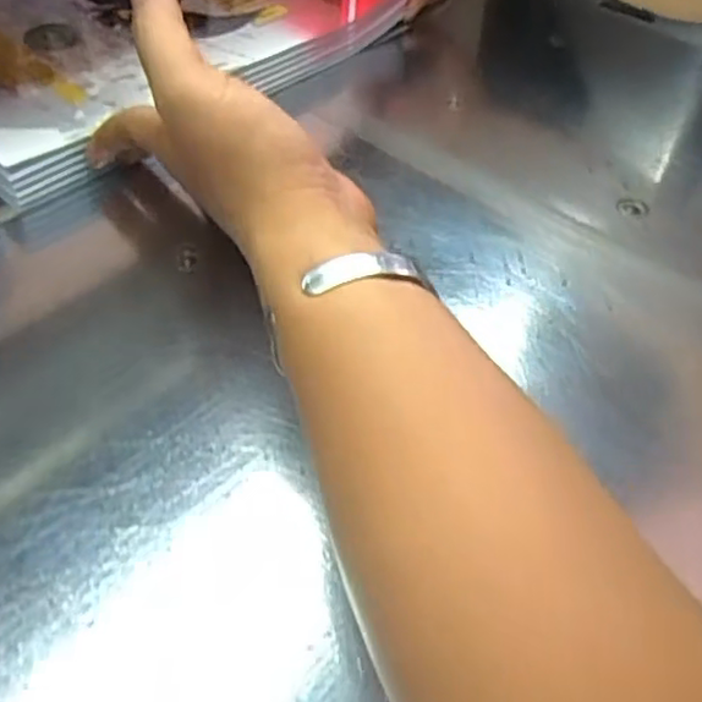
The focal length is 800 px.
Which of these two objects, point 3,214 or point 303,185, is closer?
point 303,185

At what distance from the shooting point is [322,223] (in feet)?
0.95

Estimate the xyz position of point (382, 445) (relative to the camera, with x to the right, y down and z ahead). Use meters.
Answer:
(0.009, 0.026, 0.233)

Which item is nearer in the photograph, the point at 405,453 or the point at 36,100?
the point at 405,453

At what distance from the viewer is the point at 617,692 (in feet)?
0.59

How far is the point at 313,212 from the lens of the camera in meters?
0.29

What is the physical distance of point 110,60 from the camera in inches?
17.81

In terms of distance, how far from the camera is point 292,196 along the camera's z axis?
0.955ft

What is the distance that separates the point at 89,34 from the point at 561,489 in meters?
0.40

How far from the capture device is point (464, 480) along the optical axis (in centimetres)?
22.5

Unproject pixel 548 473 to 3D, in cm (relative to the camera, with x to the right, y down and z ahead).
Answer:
(5.6, 3.4, 23.3)

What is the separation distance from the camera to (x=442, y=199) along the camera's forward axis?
0.42 metres

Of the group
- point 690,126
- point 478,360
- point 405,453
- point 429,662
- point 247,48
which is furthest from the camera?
point 690,126

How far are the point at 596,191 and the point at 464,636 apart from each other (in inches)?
20.73

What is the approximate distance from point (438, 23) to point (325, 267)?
395 mm

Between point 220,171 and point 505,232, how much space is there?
0.17 meters

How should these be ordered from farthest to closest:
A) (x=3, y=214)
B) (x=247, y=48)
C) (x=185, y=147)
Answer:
1. (x=247, y=48)
2. (x=3, y=214)
3. (x=185, y=147)

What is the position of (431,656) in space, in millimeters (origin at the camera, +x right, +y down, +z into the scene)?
(18, 67, 188)

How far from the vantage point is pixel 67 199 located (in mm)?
417

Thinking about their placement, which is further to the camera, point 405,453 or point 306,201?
point 306,201

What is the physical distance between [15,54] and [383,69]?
24.9 cm

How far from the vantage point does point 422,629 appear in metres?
0.19

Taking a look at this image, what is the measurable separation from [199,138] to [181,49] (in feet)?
0.11
